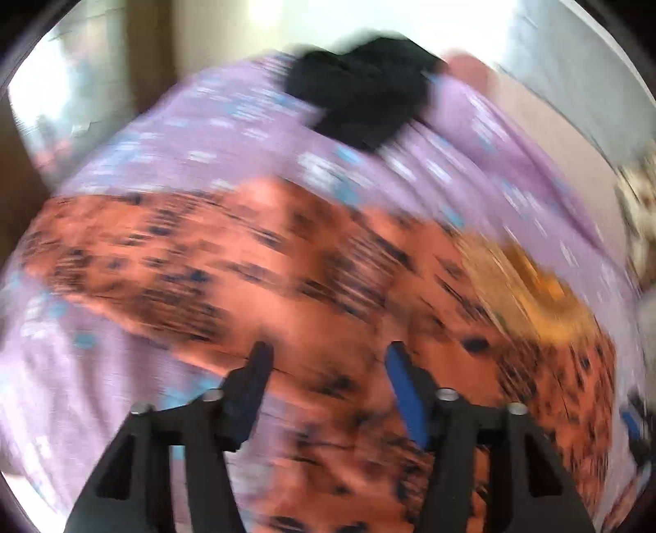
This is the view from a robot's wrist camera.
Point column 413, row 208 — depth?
I'd say 26.0 centimeters.
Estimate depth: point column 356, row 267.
That's 19.6 centimeters.
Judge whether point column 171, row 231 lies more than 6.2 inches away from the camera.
yes
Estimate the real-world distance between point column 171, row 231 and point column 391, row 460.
I get 25.3 centimeters.
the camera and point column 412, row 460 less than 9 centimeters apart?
no
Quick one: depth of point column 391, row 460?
The camera is 12.6 centimeters from point column 391, row 460.
